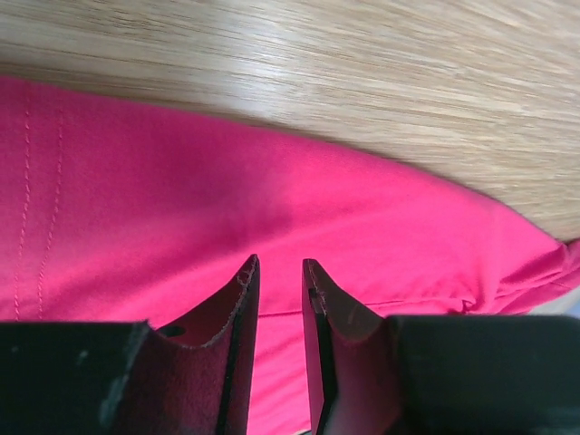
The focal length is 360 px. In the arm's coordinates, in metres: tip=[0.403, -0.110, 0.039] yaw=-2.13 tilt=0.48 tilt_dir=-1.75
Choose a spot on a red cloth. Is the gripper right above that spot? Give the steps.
Red cloth: pixel (136, 207)
Going straight down, the gripper lands at: (264, 234)
Gap right in the image ≈ -0.047 m
Gap up in the image ≈ 0.032 m
Image right, in the arm's axes = (cos(yaw), sin(yaw)) = (cos(-2.13), sin(-2.13)) = (-0.531, -0.848)
Image up, in the arm's axes = (-sin(yaw), cos(yaw)) = (0.848, -0.531)
Move = gap right * image right + gap up * image up = -0.047 * (-0.531, -0.848) + 0.032 * (0.848, -0.531) = (0.052, 0.023) m
New position = tip + move = (0.403, -0.110) + (0.052, 0.023) = (0.455, -0.087) m
Distance to move = sqrt(0.052^2 + 0.023^2) = 0.057 m
Lined up (within 0.02 m)? 0.057 >= 0.02, so no
